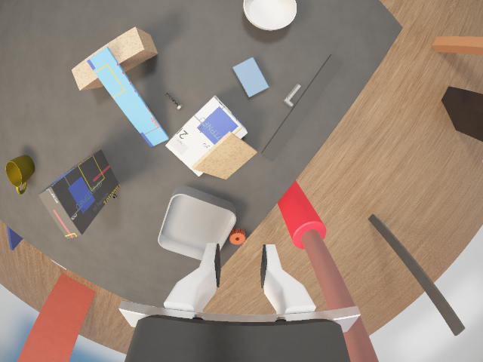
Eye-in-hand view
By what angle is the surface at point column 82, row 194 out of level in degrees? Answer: 90
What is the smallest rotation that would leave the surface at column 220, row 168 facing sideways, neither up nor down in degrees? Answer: 44
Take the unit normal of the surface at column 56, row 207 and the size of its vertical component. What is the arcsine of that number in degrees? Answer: 90
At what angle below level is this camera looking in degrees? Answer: 64
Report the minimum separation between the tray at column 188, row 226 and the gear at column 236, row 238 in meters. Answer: 0.01
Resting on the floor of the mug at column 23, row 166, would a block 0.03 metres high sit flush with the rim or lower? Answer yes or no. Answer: Yes.
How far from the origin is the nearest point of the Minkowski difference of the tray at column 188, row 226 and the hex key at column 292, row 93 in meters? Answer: 0.23
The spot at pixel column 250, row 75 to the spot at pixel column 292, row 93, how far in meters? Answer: 0.09
